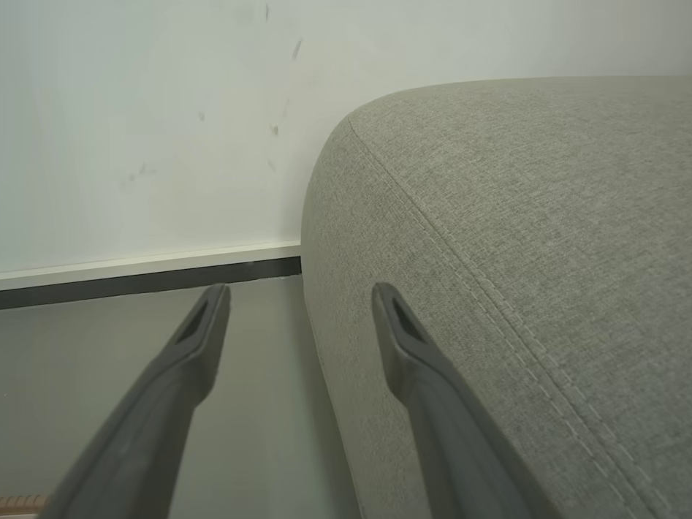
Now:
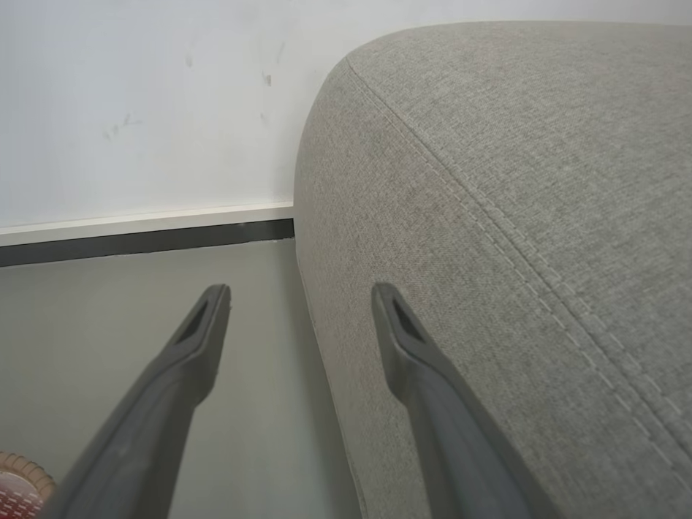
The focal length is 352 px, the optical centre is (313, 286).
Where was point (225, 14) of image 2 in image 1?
[235, 74]
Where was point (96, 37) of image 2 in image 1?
[116, 97]
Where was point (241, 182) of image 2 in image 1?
[250, 224]
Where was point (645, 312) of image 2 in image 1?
[619, 386]
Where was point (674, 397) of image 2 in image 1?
[645, 466]
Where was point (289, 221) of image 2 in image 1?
[297, 258]
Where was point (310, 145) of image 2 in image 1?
[316, 198]
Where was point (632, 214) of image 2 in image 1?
[608, 291]
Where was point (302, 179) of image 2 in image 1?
[309, 228]
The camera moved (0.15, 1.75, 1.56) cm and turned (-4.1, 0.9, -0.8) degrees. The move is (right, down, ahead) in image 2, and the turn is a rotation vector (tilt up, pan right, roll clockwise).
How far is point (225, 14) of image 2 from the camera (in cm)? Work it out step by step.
Same point in image 1: (235, 74)
Lens distortion: too large to triangulate
Depth by eye ~ 37.1 cm
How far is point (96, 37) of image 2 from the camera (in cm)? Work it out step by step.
Same point in image 1: (116, 97)
Lens distortion: too large to triangulate
Depth by eye ~ 36.3 cm
